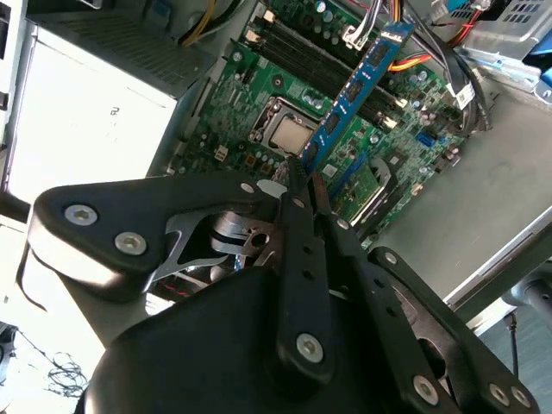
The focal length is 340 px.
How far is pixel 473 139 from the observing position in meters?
0.338

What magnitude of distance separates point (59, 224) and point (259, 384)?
51 millimetres

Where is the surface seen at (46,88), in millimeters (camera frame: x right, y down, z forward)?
(-127, -64, 188)

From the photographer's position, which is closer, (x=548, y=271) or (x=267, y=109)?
(x=267, y=109)

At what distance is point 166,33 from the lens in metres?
0.302

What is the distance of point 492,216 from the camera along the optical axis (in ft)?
0.927

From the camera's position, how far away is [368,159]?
1.176ft

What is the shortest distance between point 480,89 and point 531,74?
0.085 metres

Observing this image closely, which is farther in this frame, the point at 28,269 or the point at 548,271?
the point at 548,271

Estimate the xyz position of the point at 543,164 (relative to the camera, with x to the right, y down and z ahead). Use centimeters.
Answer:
(20.9, -3.1, 26.2)

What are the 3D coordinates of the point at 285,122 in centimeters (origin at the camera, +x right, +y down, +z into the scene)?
(1.1, -8.0, 33.6)

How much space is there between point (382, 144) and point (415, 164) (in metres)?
0.044

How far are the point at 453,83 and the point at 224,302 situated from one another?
25.4 centimetres

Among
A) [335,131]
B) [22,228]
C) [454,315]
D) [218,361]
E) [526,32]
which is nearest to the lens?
[218,361]

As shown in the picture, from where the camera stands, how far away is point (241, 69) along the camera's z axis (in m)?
0.317

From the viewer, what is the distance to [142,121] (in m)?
0.197

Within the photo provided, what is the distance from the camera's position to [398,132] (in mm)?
345

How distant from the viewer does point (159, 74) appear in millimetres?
208

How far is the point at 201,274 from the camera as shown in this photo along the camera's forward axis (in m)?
0.270

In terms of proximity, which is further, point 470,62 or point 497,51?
point 470,62

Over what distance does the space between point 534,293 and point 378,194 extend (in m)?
0.332

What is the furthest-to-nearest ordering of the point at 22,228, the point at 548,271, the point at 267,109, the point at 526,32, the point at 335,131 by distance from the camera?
1. the point at 548,271
2. the point at 267,109
3. the point at 22,228
4. the point at 526,32
5. the point at 335,131
